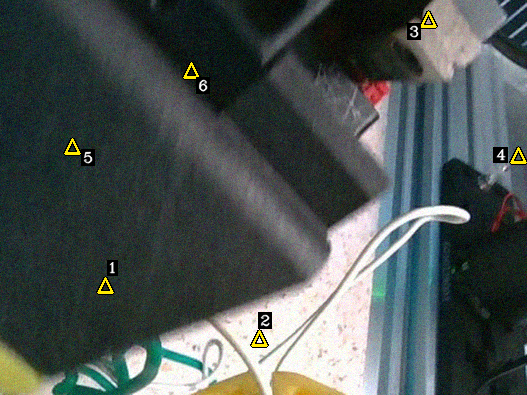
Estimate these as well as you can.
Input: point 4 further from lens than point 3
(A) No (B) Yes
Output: (B)
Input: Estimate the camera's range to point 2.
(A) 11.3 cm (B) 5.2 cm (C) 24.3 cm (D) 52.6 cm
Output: (C)
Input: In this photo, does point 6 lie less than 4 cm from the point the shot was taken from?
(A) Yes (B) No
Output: (B)
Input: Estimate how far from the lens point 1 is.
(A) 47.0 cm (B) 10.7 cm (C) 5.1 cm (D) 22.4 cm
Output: (C)
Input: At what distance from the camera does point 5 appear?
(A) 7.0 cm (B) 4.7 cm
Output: (B)
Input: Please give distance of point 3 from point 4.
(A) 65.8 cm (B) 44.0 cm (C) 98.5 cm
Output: (B)
